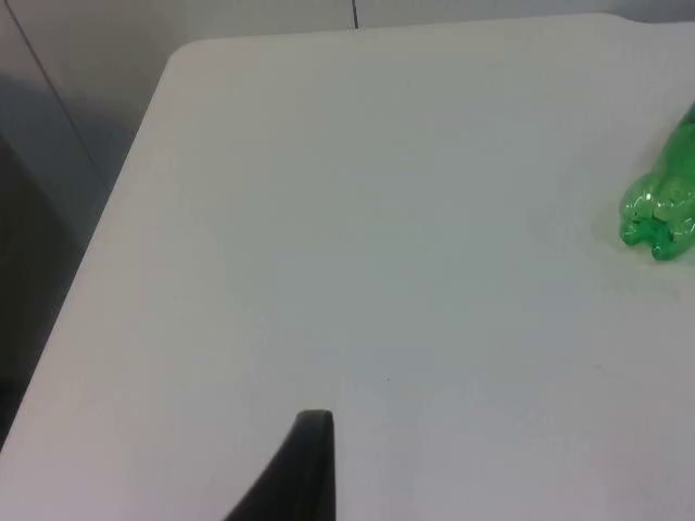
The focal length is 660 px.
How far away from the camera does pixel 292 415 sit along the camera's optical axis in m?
0.449

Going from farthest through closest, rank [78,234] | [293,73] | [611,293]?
[78,234]
[293,73]
[611,293]

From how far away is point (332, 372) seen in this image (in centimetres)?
46.8

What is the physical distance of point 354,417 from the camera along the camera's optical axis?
44.3cm

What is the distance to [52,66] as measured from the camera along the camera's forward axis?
836 mm

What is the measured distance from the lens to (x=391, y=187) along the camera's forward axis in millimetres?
585

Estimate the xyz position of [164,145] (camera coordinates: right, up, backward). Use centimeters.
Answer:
(-18.6, 12.5, -66.4)

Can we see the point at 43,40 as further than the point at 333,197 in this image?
Yes

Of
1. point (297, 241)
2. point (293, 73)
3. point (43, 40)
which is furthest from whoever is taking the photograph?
point (43, 40)

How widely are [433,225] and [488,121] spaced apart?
144 millimetres

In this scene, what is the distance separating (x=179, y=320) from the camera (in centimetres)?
51.5

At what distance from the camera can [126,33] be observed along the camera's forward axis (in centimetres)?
79.1

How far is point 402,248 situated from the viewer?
21.15 inches

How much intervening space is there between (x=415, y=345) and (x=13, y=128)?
713 mm

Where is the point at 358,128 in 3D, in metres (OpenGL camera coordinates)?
(0.007, 0.139, -0.645)

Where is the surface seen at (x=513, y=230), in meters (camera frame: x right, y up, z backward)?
(0.130, 0.034, -0.535)

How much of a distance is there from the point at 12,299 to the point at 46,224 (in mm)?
125

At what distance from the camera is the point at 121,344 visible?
1.662 ft

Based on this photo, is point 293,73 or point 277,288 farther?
point 293,73

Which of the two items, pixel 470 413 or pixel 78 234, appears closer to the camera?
pixel 470 413

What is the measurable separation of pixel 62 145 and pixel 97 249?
0.428 m

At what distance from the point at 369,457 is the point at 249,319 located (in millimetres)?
147

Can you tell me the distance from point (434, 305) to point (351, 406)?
10.2cm
